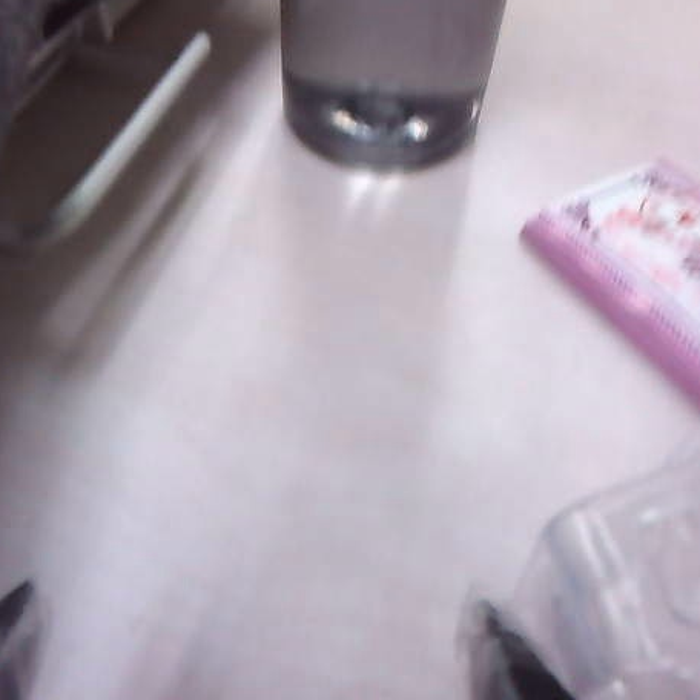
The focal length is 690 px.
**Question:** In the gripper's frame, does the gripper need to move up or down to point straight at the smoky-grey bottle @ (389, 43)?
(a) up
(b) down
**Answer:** a

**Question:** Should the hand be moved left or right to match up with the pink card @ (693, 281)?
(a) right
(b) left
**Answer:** a

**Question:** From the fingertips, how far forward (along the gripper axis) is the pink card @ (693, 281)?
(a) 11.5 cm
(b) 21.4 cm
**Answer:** a

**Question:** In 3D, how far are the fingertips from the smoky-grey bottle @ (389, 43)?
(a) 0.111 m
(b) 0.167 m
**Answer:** b

